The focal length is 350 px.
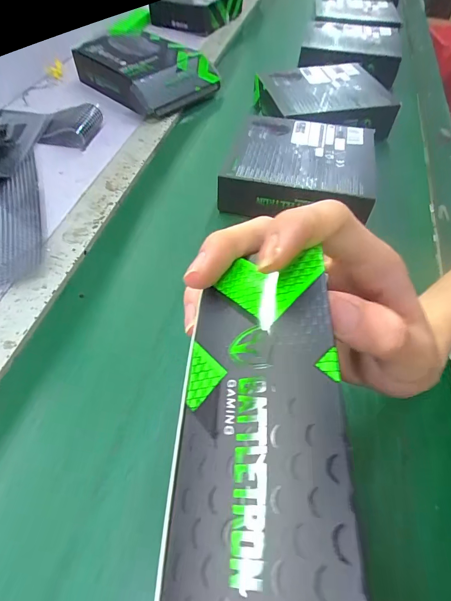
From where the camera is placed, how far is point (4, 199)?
449 mm

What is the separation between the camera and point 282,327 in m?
0.12

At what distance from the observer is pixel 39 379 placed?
1.044 ft

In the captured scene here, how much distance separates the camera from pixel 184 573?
91 mm

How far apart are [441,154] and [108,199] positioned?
0.51m

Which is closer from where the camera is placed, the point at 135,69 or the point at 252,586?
the point at 252,586

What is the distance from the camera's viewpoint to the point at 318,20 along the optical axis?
2.390 feet

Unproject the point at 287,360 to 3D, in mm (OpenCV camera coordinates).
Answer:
(20, 19, 111)

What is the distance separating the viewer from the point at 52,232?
16.52 inches

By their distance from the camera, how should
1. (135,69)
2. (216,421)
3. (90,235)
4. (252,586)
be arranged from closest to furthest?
(252,586), (216,421), (90,235), (135,69)

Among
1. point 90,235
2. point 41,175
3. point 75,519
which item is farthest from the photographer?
point 41,175

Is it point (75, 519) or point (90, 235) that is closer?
point (75, 519)

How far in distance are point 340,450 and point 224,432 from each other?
1.36 inches

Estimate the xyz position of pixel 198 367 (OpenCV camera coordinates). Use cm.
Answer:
(-1.0, 2.5, 12.7)

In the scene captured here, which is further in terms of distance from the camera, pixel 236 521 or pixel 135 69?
pixel 135 69

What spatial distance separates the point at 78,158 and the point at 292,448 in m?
0.54

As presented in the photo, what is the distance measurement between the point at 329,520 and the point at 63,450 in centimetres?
26.6

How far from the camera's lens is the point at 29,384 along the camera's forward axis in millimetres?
314

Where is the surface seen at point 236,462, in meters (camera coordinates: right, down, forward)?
(0.003, 0.047, 0.100)

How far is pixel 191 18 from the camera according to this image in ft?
2.69

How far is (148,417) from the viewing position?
0.30 meters

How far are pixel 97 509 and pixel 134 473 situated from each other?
1.35 inches

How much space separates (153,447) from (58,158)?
0.44 metres
